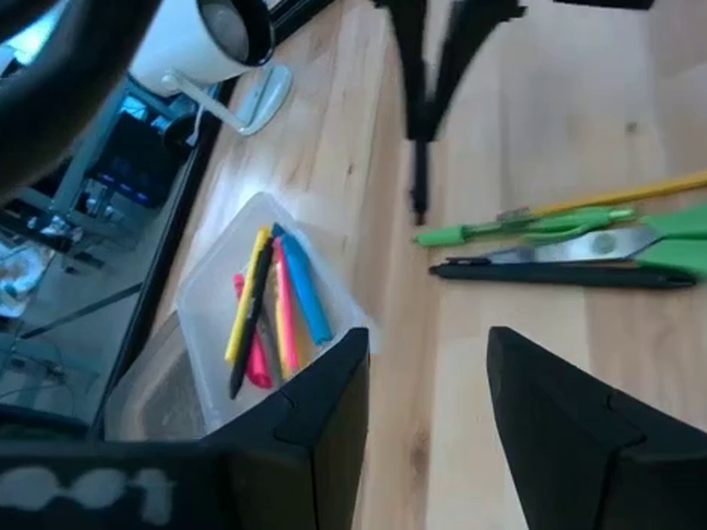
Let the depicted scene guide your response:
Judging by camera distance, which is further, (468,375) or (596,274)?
(468,375)

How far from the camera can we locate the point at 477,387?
0.249 m

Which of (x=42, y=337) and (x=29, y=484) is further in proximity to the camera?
(x=42, y=337)

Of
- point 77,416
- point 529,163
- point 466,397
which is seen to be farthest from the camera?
point 77,416

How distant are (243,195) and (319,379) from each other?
0.504 meters

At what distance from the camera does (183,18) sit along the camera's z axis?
0.499 meters

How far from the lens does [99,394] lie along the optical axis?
2.760 m

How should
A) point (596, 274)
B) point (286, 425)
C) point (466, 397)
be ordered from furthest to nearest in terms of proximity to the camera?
1. point (466, 397)
2. point (596, 274)
3. point (286, 425)

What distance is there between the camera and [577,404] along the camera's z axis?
0.067 m

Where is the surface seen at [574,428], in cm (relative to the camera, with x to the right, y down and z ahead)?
(3.1, 2.3, 6.5)

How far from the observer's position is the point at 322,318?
13.58 inches

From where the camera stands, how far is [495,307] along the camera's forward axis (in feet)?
0.859

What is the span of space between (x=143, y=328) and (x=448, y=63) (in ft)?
1.569

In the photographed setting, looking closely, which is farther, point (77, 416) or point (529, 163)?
point (77, 416)

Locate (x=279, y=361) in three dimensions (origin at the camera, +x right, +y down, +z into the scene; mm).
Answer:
(-53, 70, 358)

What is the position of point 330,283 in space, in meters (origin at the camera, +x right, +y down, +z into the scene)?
(-0.015, 0.013, 0.327)

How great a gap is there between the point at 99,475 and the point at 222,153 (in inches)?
26.31

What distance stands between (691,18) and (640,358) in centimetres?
19.4

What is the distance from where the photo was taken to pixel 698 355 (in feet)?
0.605

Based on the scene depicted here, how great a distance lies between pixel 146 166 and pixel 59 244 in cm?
89.2

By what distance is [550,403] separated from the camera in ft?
0.234

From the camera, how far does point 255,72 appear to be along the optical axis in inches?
27.35

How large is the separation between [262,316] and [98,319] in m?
3.280
